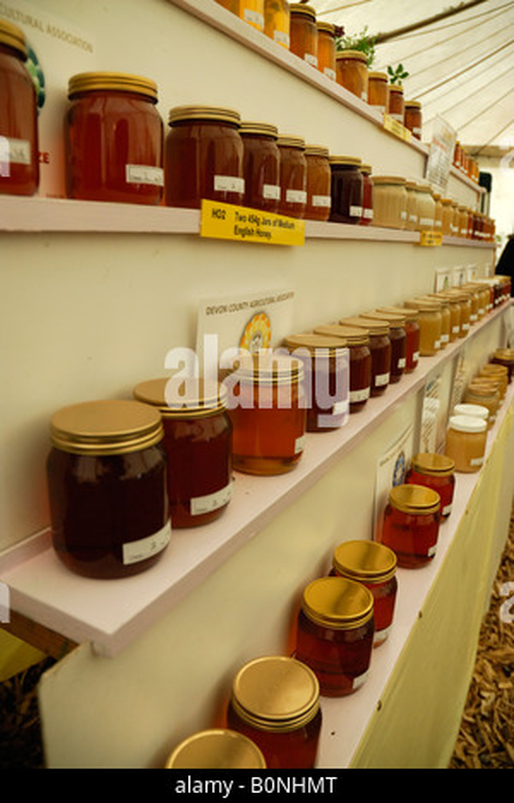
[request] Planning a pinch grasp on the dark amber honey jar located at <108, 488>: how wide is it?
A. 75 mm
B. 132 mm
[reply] A
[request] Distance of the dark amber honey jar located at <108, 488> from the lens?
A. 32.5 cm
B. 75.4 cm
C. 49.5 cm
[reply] C
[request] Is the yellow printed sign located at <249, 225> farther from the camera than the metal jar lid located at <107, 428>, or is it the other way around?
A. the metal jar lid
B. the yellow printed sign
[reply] B
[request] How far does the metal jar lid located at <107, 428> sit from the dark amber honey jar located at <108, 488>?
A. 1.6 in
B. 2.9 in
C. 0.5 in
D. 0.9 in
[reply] A
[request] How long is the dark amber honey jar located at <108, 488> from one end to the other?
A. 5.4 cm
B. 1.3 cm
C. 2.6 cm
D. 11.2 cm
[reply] D
